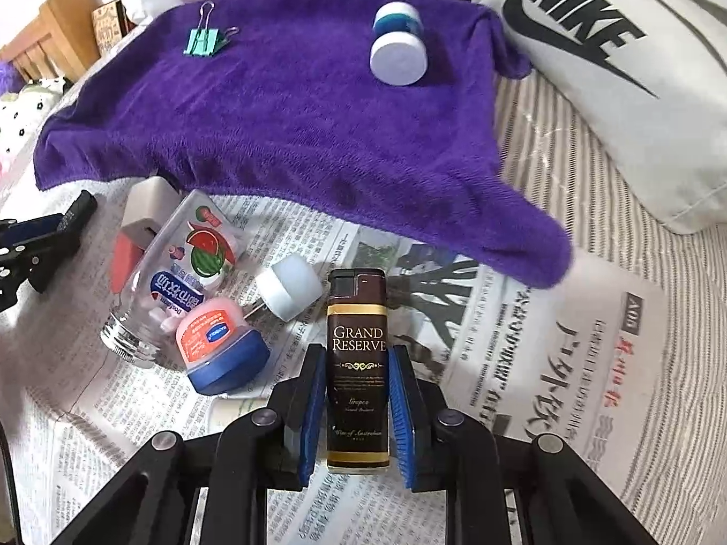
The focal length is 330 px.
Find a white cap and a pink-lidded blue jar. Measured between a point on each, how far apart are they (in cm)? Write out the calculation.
White cap: at (289, 292), depth ≈ 12.5 cm
Pink-lidded blue jar: at (219, 346), depth ≈ 11.9 cm
Offset across the image ≈ 3.5 cm
Depth offset = 12.5 - 11.9 = 0.6 cm
Total distance = √(offset across the image² + depth offset²) = √(3.5² + 0.6²) = 3.6 cm
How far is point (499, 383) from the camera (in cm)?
12.7
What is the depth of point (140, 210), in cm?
13.9
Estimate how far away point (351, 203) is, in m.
0.147
